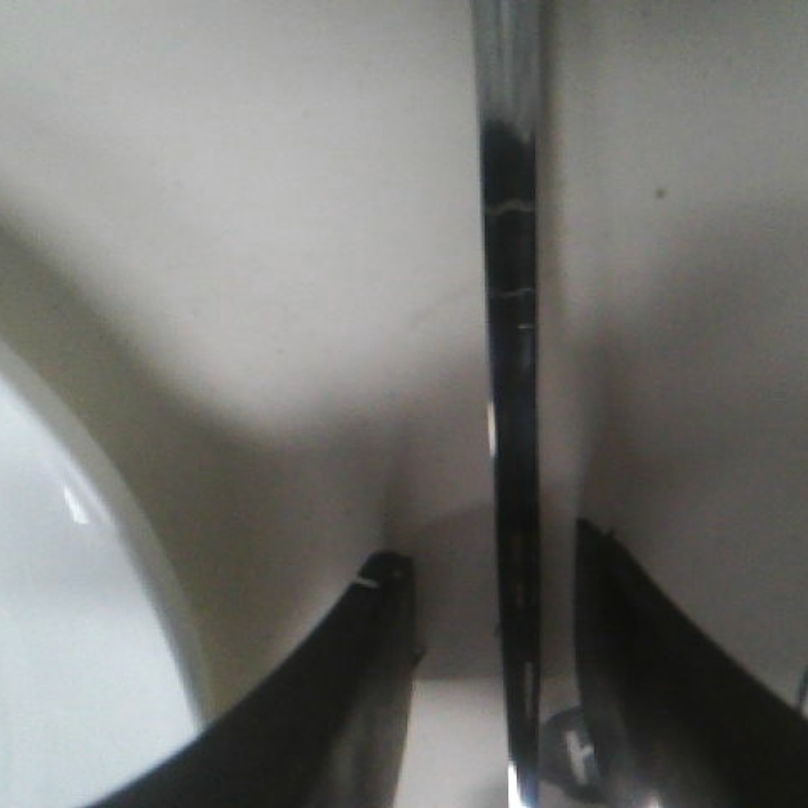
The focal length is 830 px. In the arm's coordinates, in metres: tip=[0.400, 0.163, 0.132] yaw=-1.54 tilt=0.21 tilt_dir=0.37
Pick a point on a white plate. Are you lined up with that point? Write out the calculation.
White plate: pixel (69, 689)
Going straight down, the gripper lands at: (509, 585)
Error right in the picture ≈ -0.069 m
Error up in the picture ≈ -0.016 m
Picture right, in the arm's axes = (cos(yaw), sin(yaw)) = (cos(-1.54), sin(-1.54)) = (0.031, -1.000)
Picture up, in the arm's axes = (-sin(yaw), cos(yaw)) = (1.000, 0.031)
Move = error right * picture right + error up * picture up = -0.069 * (0.031, -1.000) + (-0.016) * (1.000, 0.031) = (-0.018, 0.069) m
Target = tip + move = (0.400, 0.163) + (-0.018, 0.069) = (0.382, 0.232) m
Length of the move = sqrt((-0.018)^2 + 0.069^2) = 0.071 m
Lined up (within 0.02 m)? 0.071 >= 0.02, so no
